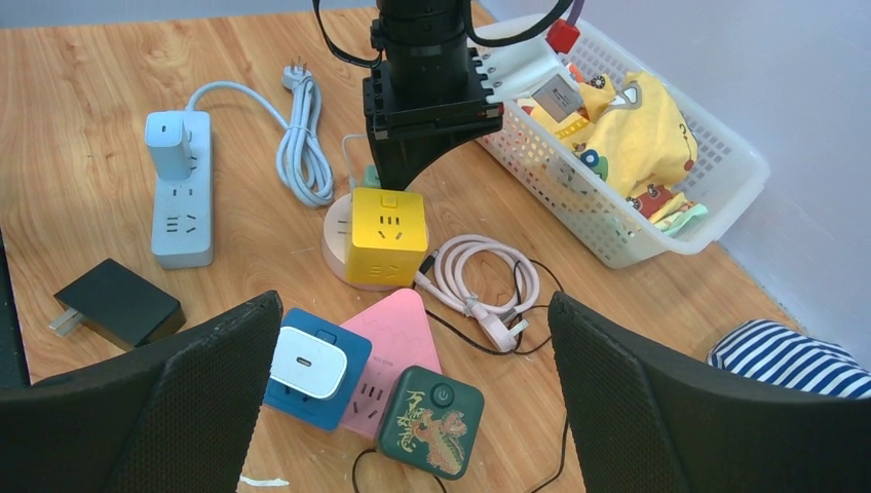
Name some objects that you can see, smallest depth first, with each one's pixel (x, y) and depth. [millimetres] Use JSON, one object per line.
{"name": "blue cube power strip", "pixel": [324, 414], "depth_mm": 260}
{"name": "dark green square box", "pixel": [431, 420], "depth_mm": 269}
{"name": "black power adapter", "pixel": [110, 300], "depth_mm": 318}
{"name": "yellow cube power strip", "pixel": [387, 243], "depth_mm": 341}
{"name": "pink power strip", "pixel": [398, 329], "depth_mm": 351}
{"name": "white round base", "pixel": [336, 230], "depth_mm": 406}
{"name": "striped cloth", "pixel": [765, 350], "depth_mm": 417}
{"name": "coiled white cable", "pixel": [449, 287], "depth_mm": 428}
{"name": "coiled white cable", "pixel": [301, 164], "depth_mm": 438}
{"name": "yellow cloth", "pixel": [635, 138], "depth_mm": 486}
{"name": "white plastic basket", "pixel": [728, 175], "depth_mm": 543}

